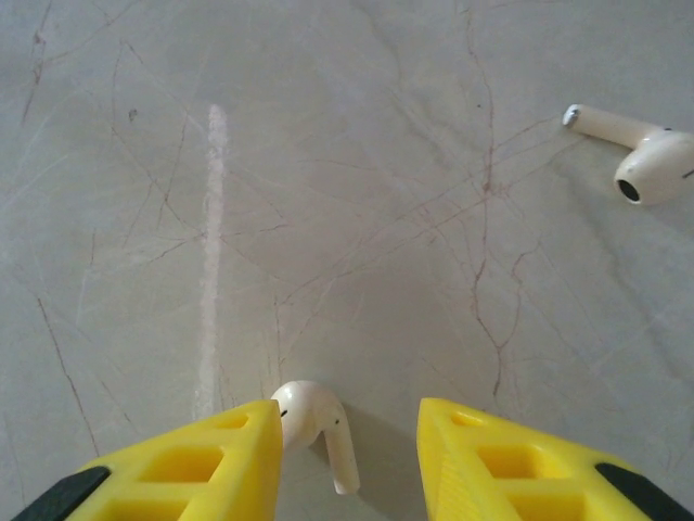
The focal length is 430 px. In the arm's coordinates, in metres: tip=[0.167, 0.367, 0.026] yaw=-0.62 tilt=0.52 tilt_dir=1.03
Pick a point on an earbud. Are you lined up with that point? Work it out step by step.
Earbud: pixel (654, 174)
Where the gripper would land: (351, 403)
Offset right in the picture ≈ 0.069 m
Offset up in the picture ≈ 0.053 m
Picture right, in the arm's axes = (cos(yaw), sin(yaw)) = (cos(-0.62), sin(-0.62)) = (0.814, -0.581)
Picture up, in the arm's axes = (-sin(yaw), cos(yaw)) = (0.581, 0.814)
Move = offset right × picture right + offset up × picture up = 0.069 × (0.814, -0.581) + 0.053 × (0.581, 0.814) = (0.087, 0.003) m
Target = tip + move = (0.167, 0.367) + (0.087, 0.003) = (0.254, 0.370) m
Length of the move = √(0.087² + 0.003²) = 0.087 m
Lined up (within 0.02 m)? 0.087 ≥ 0.02, so no
